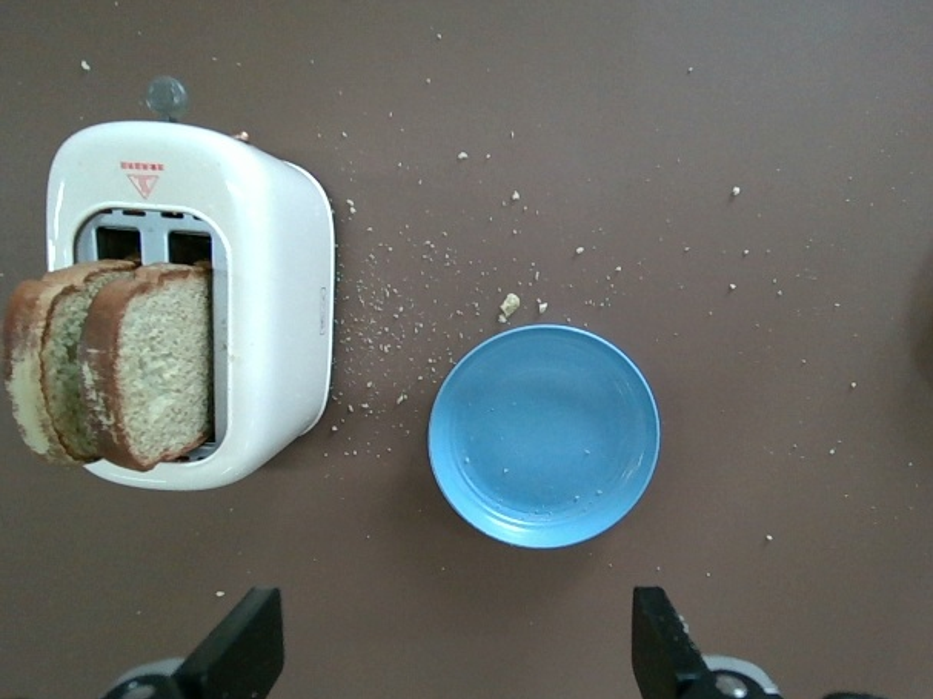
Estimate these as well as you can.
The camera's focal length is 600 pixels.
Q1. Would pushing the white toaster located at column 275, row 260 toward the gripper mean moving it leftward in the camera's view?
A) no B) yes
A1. A)

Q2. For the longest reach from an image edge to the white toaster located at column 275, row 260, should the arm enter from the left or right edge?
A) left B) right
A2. B)

